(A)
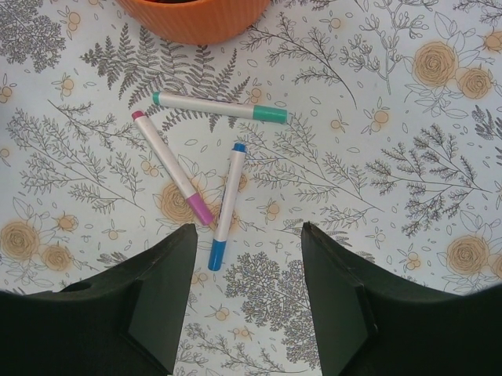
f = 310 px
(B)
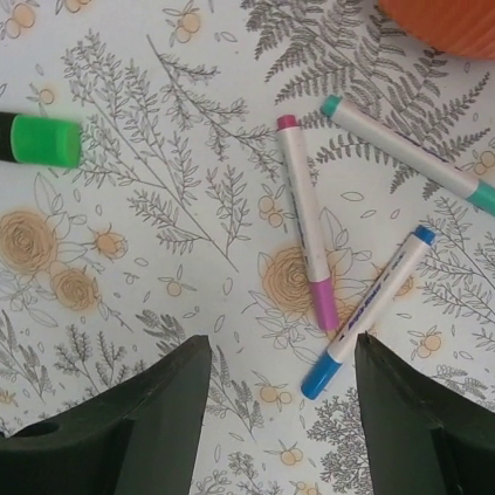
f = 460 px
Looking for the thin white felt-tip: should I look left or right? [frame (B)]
Right.
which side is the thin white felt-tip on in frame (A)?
Left.
